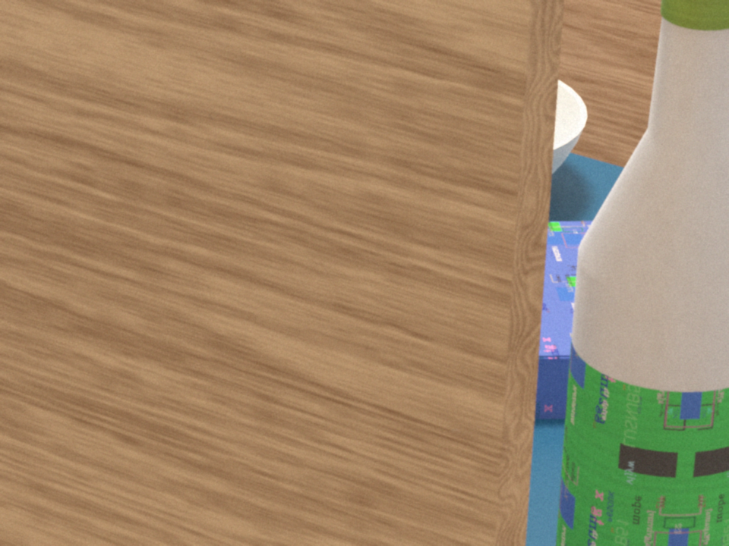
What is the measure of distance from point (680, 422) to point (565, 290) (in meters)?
0.330

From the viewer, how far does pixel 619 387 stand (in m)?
1.246

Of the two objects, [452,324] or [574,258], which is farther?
[574,258]

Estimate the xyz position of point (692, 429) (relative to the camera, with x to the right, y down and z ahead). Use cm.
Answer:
(12.1, 5.8, 124.7)

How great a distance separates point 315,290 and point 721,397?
0.994 feet

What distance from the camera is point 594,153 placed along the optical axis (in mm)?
2180

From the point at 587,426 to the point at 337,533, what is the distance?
27.0 cm

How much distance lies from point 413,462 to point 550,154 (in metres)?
0.106

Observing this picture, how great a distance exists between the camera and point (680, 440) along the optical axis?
124.8cm

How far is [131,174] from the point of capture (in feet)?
3.289

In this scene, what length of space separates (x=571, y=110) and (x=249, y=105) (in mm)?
783

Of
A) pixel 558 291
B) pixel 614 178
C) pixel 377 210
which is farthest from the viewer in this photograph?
pixel 614 178

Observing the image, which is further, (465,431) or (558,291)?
(558,291)

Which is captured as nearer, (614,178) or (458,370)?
(458,370)

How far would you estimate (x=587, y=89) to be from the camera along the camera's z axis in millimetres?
2165

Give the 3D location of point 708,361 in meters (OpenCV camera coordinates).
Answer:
(0.126, 0.032, 1.235)

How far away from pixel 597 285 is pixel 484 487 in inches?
10.80

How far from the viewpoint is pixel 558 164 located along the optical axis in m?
1.702

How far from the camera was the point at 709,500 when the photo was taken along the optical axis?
1.263 metres

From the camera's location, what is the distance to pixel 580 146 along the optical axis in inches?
85.99

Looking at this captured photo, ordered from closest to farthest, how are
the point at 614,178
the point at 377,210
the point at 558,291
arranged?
1. the point at 377,210
2. the point at 558,291
3. the point at 614,178

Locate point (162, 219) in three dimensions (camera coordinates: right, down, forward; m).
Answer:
(-0.060, -0.016, 1.003)

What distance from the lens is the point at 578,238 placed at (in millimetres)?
1621
